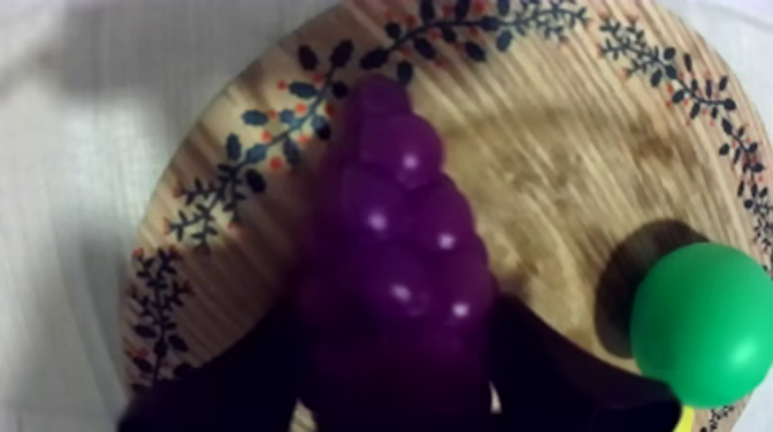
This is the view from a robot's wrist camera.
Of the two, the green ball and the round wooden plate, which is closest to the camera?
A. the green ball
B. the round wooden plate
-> A. the green ball
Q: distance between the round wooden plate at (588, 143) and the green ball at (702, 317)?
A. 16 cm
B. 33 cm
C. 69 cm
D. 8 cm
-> D. 8 cm
